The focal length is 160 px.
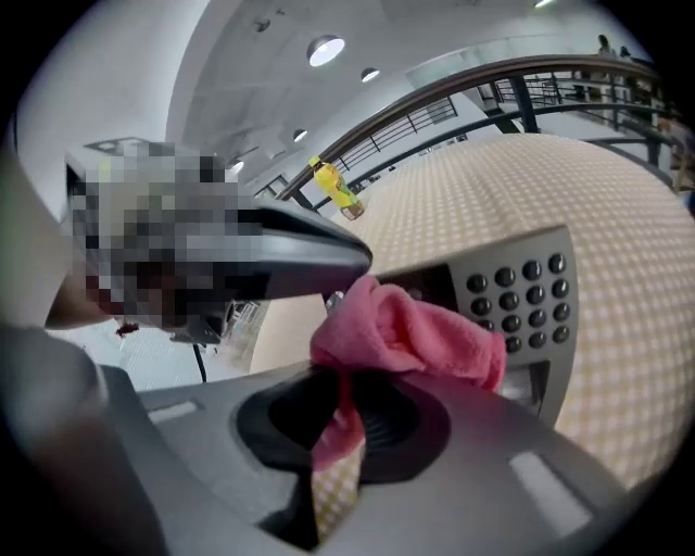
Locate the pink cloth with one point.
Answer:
(413,331)

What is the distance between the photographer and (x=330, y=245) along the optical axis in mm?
89

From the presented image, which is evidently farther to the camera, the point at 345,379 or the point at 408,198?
the point at 408,198

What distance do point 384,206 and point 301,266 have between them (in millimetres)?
403

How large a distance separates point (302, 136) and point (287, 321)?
6.581 m

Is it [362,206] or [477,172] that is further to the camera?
[362,206]

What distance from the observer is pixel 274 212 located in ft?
0.338

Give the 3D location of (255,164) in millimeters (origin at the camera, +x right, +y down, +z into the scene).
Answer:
(-2566, -2937, 3517)

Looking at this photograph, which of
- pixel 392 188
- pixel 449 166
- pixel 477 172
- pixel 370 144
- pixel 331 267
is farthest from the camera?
pixel 370 144

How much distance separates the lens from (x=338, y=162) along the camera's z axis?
5678 mm

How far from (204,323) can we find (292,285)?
0.085 metres

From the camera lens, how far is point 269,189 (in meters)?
5.235

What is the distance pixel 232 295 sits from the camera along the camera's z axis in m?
0.078

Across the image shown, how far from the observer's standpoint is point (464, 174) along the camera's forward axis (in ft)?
0.955

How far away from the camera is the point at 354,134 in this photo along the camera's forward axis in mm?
680

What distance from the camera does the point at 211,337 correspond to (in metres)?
0.102

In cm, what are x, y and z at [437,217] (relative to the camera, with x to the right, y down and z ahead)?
(15.3, -10.2, 26.6)

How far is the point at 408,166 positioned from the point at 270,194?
630.3 cm
